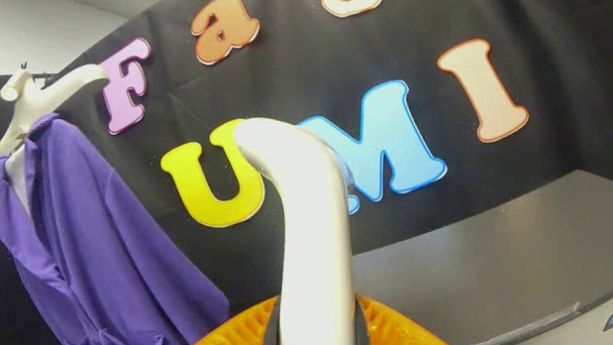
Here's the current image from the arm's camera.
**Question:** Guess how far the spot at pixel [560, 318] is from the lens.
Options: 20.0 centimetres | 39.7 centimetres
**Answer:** 20.0 centimetres

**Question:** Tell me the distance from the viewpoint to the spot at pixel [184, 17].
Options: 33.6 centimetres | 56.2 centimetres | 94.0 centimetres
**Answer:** 94.0 centimetres

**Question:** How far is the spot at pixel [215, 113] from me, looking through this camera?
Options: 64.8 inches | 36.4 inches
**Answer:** 36.4 inches

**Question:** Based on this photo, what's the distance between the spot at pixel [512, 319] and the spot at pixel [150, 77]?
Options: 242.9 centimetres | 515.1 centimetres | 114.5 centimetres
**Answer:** 114.5 centimetres

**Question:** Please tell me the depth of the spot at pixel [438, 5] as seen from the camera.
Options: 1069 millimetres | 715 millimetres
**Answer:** 715 millimetres

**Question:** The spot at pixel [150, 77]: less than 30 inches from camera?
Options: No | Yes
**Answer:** No

